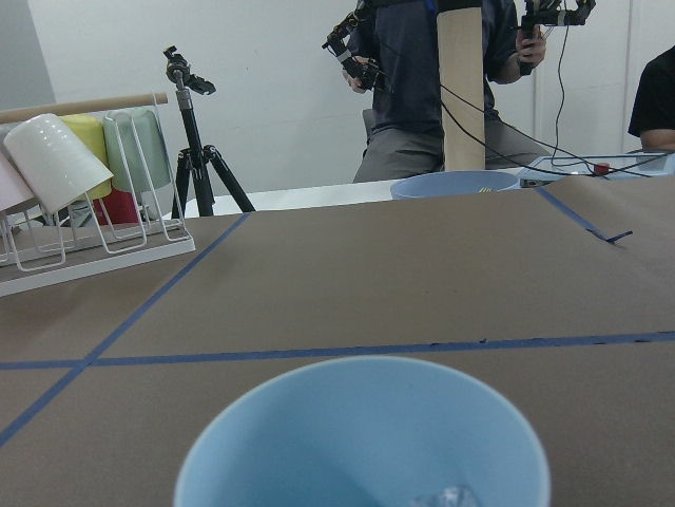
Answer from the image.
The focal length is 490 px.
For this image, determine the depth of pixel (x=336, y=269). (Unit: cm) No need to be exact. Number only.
45
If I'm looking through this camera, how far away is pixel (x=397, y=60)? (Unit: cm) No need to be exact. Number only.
153
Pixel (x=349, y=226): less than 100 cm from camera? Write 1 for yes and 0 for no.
1
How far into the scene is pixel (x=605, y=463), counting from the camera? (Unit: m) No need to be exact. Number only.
0.20
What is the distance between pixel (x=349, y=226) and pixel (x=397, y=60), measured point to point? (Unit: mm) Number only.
1116
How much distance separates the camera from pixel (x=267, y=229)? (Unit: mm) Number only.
611
